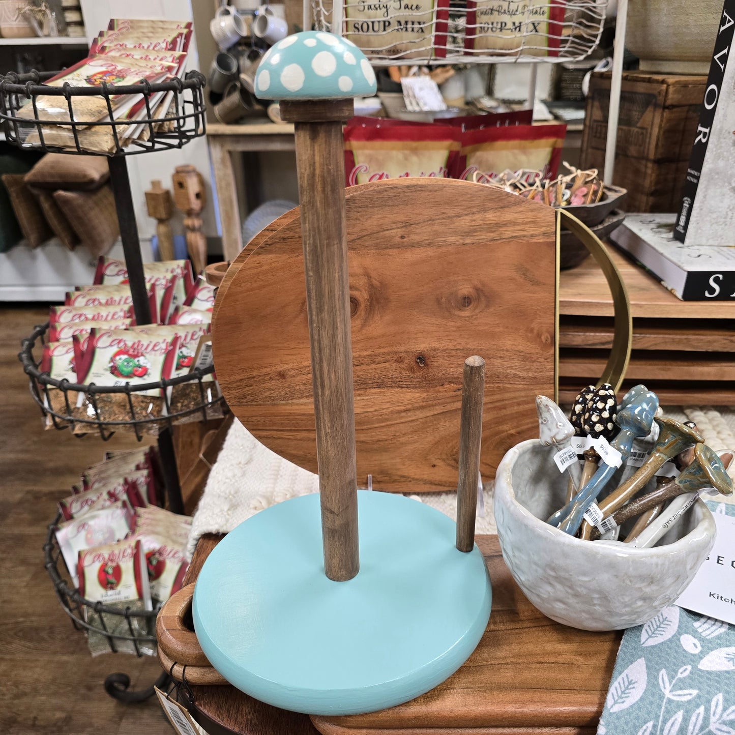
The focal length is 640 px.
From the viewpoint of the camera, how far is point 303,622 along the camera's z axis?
0.41 m

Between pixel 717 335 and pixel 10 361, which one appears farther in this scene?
pixel 10 361

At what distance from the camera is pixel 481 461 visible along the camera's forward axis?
62cm

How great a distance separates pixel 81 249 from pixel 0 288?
1.19ft

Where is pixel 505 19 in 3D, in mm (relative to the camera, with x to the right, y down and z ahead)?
(192, -482, 889)

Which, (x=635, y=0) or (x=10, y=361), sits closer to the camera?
(x=635, y=0)

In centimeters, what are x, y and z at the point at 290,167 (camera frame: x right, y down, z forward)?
(-28, -72, 232)

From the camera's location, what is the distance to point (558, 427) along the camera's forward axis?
44 cm

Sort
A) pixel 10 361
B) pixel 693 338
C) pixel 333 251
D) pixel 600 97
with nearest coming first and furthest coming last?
pixel 333 251 < pixel 693 338 < pixel 600 97 < pixel 10 361

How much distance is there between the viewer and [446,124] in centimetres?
82

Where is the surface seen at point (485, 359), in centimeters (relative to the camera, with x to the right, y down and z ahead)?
(11, -1, 58)

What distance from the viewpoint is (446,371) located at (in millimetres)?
580

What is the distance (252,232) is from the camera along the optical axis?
1856 mm

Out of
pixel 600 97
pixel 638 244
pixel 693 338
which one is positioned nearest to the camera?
pixel 693 338

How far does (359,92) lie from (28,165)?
248 cm

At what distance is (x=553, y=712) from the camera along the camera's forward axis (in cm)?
39

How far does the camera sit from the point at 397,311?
0.57 m

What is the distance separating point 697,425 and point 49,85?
2.71ft

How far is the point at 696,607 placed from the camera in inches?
18.0

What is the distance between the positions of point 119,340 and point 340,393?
21.4 inches

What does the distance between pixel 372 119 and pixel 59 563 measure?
1052 millimetres

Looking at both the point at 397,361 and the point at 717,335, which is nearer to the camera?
the point at 397,361

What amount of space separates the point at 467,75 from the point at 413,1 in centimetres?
108
